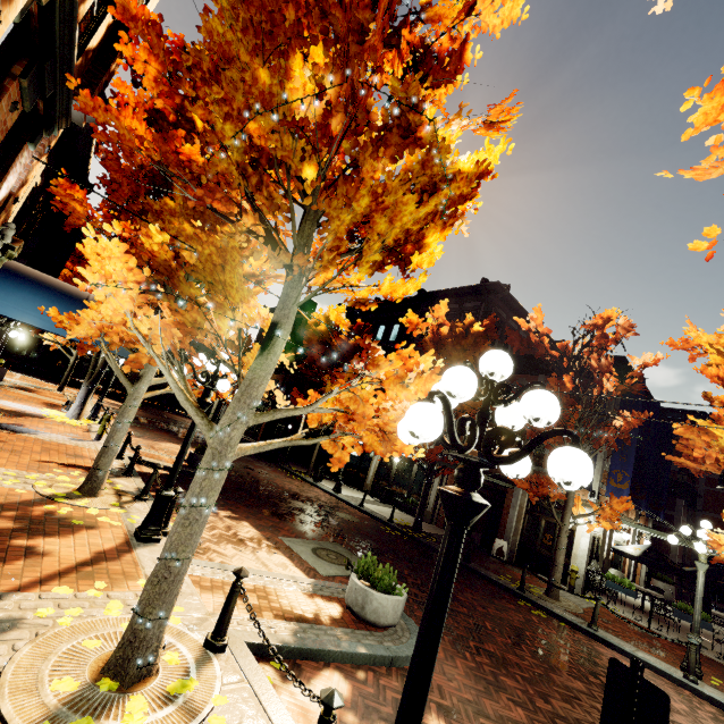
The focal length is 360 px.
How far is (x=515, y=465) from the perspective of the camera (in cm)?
290

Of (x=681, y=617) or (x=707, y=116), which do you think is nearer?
(x=707, y=116)

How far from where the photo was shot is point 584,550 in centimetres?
1428

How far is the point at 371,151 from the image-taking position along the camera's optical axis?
3712 mm

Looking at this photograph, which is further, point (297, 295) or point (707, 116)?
point (297, 295)

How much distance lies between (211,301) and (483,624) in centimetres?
882

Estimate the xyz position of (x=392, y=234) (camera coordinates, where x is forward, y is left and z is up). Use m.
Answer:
(4.43, -0.37, 1.56)

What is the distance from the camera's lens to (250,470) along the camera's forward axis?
18392 millimetres

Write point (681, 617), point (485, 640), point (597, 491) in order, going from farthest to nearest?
point (597, 491), point (681, 617), point (485, 640)

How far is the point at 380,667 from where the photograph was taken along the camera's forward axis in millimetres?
5193

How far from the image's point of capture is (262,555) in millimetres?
7876

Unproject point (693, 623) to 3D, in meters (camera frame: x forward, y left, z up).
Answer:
(9.19, -8.40, -6.62)

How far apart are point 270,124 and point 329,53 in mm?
881

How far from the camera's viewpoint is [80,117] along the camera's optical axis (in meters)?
7.14

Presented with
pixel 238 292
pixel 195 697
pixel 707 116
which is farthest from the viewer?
pixel 238 292

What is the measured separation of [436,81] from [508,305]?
65.0 feet

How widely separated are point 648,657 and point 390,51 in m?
14.7

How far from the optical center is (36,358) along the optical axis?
37781 mm

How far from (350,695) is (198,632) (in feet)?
6.56

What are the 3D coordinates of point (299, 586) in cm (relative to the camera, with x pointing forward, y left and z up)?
(661, 115, -408)

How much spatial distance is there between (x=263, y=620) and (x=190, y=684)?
1.67 m

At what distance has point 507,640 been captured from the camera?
7.66 meters
